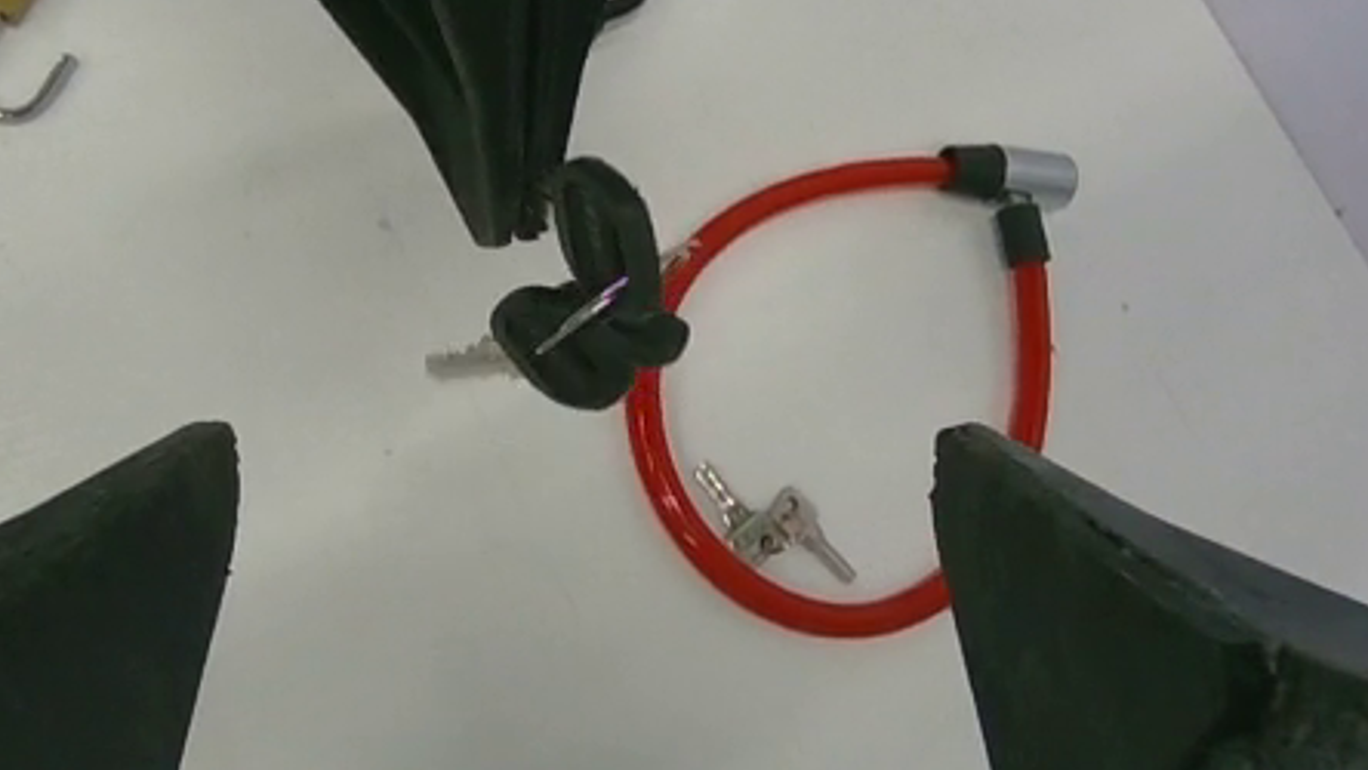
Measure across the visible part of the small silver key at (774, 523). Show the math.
Actual size ≈ 2.8 cm
Endpoints: (764, 561), (785, 487)
Apparent size = √((785 − 764)² + (561 − 487)²) = 77 px
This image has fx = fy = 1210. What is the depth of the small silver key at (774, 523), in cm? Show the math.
Depth = focal length × actual size / apparent size = 1210 × 2.8 / 77 = 44.0 cm
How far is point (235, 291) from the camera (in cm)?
39.6
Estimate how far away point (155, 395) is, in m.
0.376
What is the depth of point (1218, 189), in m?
0.580
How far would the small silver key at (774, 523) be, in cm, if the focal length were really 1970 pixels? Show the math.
Depth = focal length × actual size / apparent size = 1970 × 2.8 / 77 = 71.6 cm
